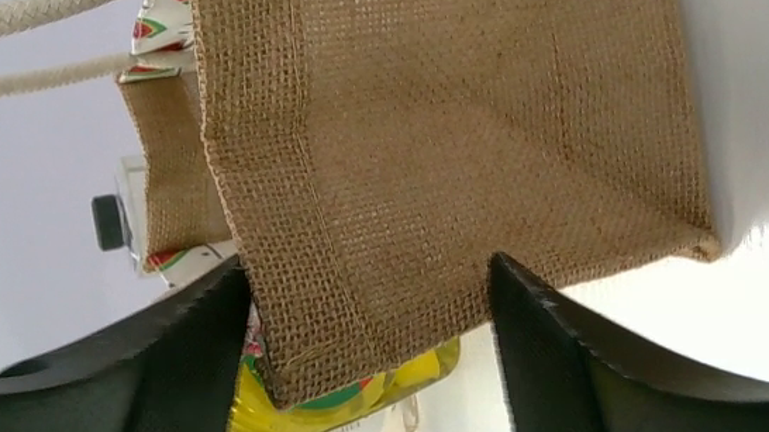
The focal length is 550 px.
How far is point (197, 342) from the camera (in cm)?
9.9
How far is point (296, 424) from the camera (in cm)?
29.0
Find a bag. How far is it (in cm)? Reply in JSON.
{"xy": [438, 79], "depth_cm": 16.2}
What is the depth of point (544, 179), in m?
0.17
